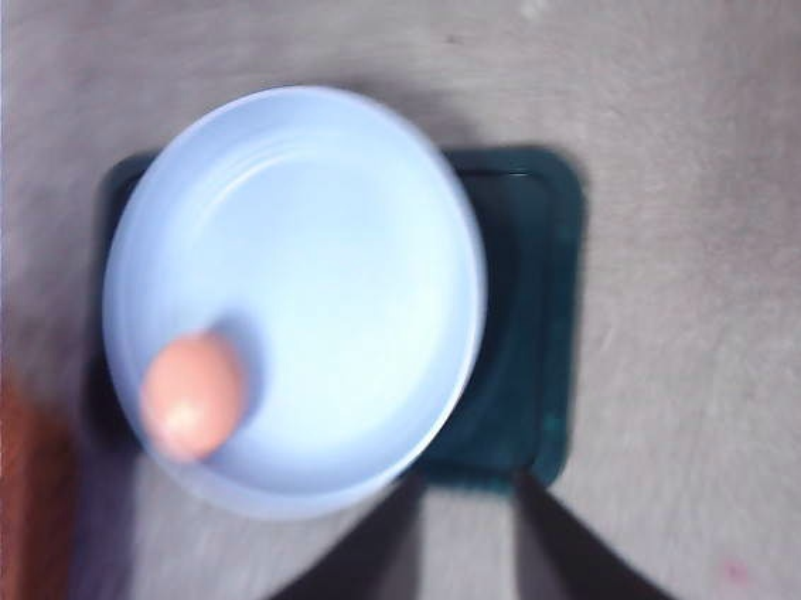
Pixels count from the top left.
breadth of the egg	5.8 centimeters
